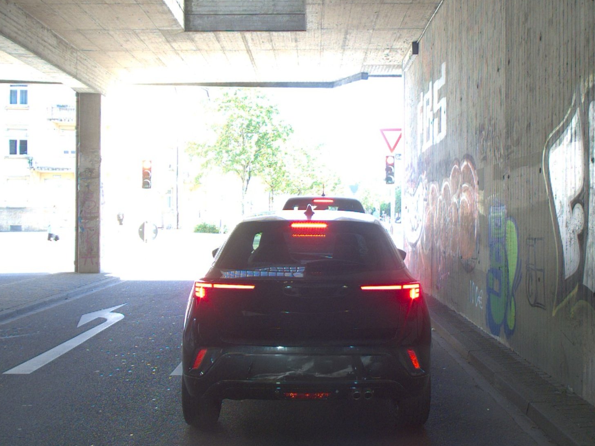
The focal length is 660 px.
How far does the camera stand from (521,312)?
688 centimetres

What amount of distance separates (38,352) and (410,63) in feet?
32.3

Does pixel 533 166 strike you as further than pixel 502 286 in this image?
No

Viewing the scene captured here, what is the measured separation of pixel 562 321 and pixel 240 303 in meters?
3.09

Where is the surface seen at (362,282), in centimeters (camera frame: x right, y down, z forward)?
(43, 37, 431)

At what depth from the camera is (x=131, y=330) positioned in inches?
342

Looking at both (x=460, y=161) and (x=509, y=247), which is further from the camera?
(x=460, y=161)

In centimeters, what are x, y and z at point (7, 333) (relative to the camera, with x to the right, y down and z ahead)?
(-357, 130, 841)

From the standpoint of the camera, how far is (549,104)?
19.9ft

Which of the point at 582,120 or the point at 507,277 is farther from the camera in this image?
the point at 507,277

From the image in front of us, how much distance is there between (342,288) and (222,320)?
2.66 feet

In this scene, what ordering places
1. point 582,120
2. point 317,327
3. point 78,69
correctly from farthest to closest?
point 78,69 → point 582,120 → point 317,327

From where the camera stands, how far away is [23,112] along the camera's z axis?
48.2 m

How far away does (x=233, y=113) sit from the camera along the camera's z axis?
5305 centimetres

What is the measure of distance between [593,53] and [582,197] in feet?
3.69

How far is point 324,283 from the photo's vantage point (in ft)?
13.9

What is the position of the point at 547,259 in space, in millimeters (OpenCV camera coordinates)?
(2363, 330, 6098)

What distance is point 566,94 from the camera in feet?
18.6

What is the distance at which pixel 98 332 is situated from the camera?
28.1ft

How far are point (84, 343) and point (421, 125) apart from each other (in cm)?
809

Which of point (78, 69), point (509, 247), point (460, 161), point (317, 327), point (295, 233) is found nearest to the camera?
point (317, 327)

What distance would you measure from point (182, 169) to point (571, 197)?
190 feet

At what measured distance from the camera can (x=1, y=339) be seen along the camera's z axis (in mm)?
8046
